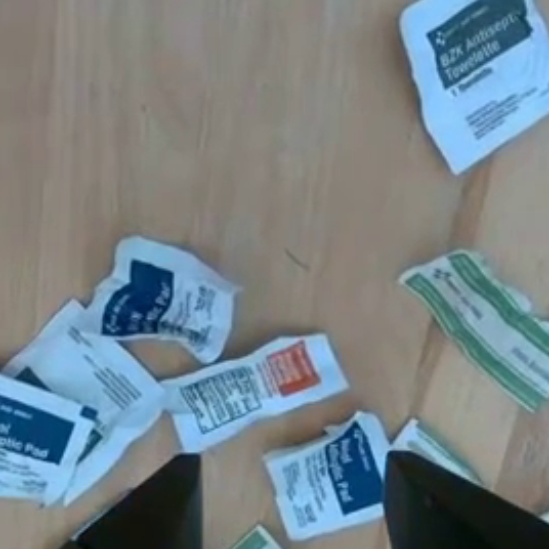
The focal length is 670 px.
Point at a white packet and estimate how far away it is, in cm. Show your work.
Pixel: (494, 72)
Edges: (420, 99), (541, 21)
Size in pixels = sqrt((541 - 420)^2 + (99 - 21)^2) = 144 px
Physical size: about 4.6 cm
Depth = focal length * physical size / size in pixels = 670 * 4.6 / 144 = 21.4 cm
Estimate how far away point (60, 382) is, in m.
0.223
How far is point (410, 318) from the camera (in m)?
0.240
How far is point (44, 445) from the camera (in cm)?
22.5
